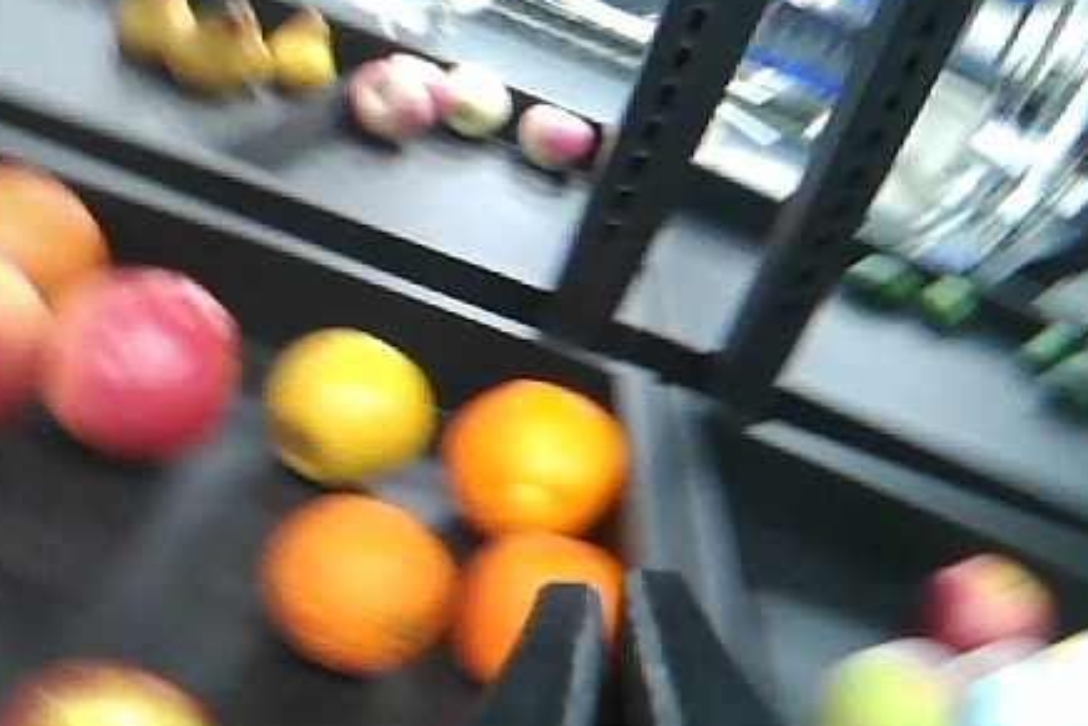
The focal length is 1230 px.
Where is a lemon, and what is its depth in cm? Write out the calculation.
Location: (350, 405)
Edge pixels: (270, 427), (427, 379)
Apparent size = sqrt((427 - 270)^2 + (427 - 379)^2) = 164 px
Actual size: about 8.7 cm
Depth = focal length * actual size / apparent size = 1230 * 8.7 / 164 = 65.2 cm
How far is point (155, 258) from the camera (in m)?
0.786
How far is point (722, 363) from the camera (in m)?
0.869
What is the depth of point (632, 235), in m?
0.824
